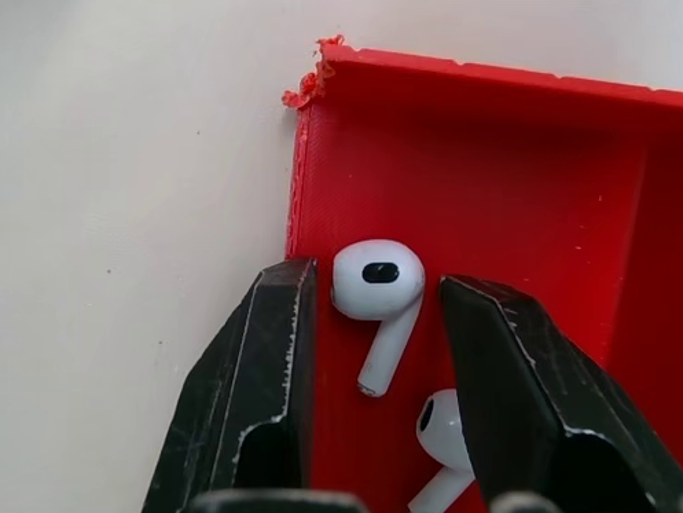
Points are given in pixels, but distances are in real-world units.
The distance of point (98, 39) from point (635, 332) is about 11.8 cm.
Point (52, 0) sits 9.9 cm from the camera.
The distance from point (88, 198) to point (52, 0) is 3.7 cm.
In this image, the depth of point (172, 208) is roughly 10.5 cm.
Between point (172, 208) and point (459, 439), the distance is 7.0 cm.
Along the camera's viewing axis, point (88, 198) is 10.4 cm out.
